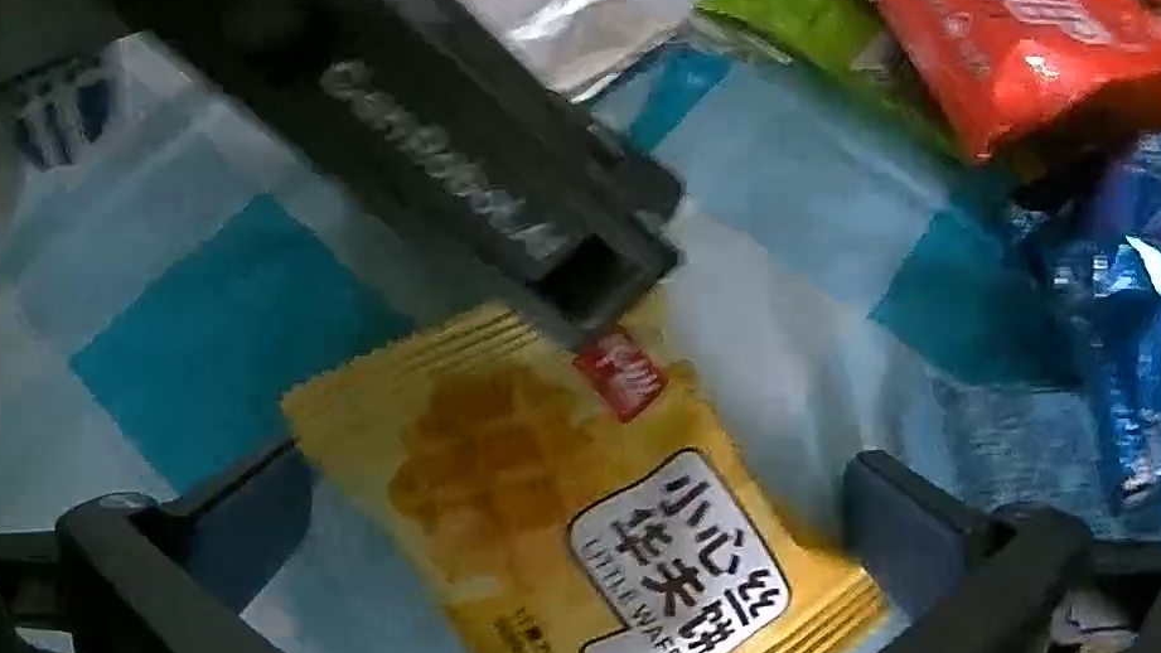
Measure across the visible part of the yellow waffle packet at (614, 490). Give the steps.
Physical size ≈ 5.0 cm
Edge pixels: (447, 616), (715, 416)
Apparent size = sqrt((715 - 447)^2 + (616 - 416)^2) = 334 px
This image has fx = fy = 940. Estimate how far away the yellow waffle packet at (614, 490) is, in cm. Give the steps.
Distance from the camera = focal length * physical size / apparent size = 940 * 5.0 / 334 = 14.1 cm
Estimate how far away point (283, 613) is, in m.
0.14
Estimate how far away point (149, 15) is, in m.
0.09
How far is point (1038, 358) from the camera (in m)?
0.17
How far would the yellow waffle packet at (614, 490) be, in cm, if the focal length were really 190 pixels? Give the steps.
Distance from the camera = focal length * physical size / apparent size = 190 * 5.0 / 334 = 2.8 cm
